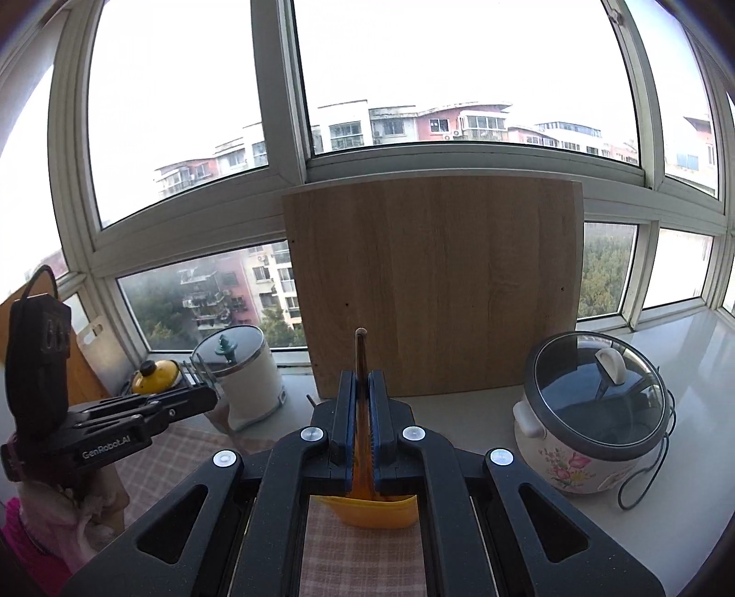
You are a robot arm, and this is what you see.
**Which would the camera see as farther away: the container at x=381, y=508 or the spot at pixel x=191, y=184?**
spot at pixel x=191, y=184

**Depth to the spot at pixel x=344, y=103, please. Use millimeters. Digits only.**
442

**Camera-to-spot at pixel x=372, y=197 range (millimeters)? Digits only.**
428

**Is the spot at pixel x=195, y=273 further away from the camera than the spot at pixel x=356, y=122? Return a boolean.**
True

